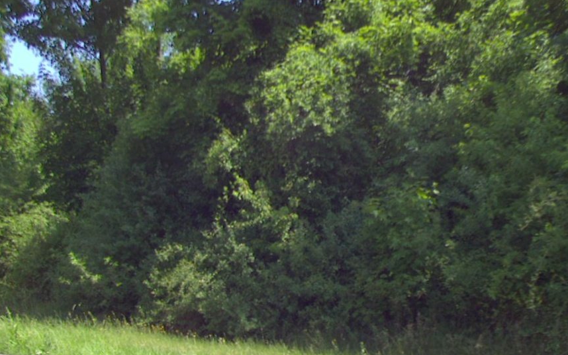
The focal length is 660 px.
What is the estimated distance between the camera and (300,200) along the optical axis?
41.9ft

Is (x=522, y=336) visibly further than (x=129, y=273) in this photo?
No

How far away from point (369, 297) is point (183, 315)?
11.8 ft

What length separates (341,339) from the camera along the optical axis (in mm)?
11058

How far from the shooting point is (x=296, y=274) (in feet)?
40.0

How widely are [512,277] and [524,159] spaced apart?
1.76 metres

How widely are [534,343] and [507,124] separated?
11.6ft

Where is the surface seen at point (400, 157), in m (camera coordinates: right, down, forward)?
(2.24, -0.36, 13.09)

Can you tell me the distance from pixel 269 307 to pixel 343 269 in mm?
1540

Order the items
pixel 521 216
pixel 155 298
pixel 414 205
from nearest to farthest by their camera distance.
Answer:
1. pixel 521 216
2. pixel 414 205
3. pixel 155 298

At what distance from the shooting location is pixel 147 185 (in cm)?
1486

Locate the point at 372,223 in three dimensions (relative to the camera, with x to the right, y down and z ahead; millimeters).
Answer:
(1607, 835, 12235)

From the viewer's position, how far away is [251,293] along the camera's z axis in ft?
40.5

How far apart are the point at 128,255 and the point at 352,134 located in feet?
18.4

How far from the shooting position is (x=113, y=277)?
14.7m

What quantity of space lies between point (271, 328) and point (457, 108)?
5487 millimetres

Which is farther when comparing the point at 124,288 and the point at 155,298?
the point at 124,288

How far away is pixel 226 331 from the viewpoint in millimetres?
11914

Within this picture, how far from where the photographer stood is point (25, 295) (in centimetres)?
1782

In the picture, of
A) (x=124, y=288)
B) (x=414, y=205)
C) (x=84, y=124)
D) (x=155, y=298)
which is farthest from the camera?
(x=84, y=124)

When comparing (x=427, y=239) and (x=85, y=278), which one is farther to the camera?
(x=85, y=278)

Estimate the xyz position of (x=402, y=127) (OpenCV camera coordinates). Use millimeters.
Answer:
(2373, -955, 13624)

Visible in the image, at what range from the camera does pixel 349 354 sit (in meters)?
9.91
